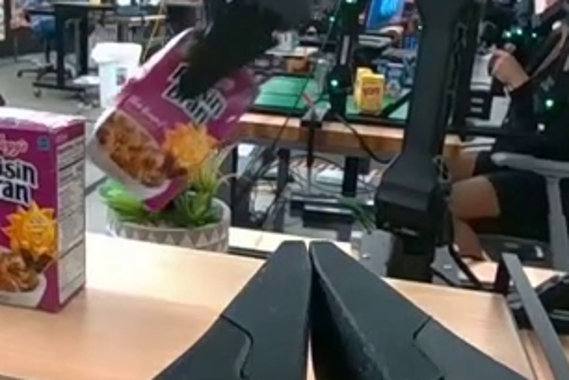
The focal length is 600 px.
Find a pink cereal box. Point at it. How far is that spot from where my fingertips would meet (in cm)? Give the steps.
Where the fingertips would meet: at (314, 270), depth ≈ 11.0 cm
Pink cereal box: at (17, 148), depth ≈ 36.5 cm
Ahead = object depth - fingertip depth = 36.5 - 11.0 = 25.5 cm
Right of the fingertips ≈ -15.7 cm
Down from the fingertips ≈ -2.9 cm
Total distance = √(ahead² + right² + down²) = √(25.5² + (-15.7)² + (-2.9)²) = 30.1 cm
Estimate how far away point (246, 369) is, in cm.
6.1
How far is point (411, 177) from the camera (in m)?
0.685
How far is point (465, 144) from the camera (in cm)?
170.7
